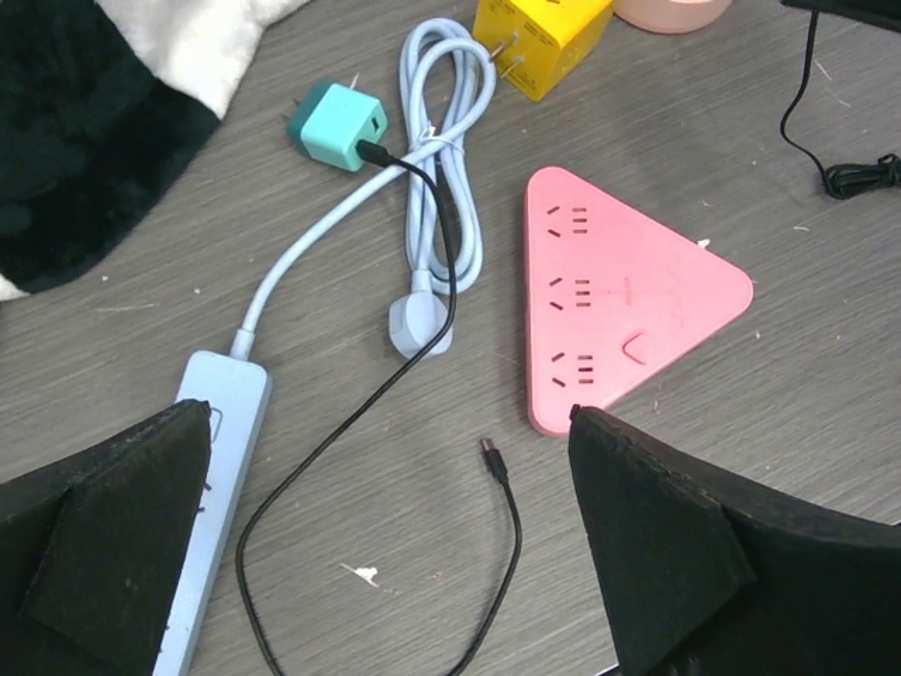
Q: If a laser dot intended for the teal adapter fell on the yellow cube at (541, 34), would the dot be off to the left or right of where it should be?
A: Right
Q: Would pulling the teal adapter toward the yellow cube at (541, 34) mean dragging it to the right in the image?
A: Yes
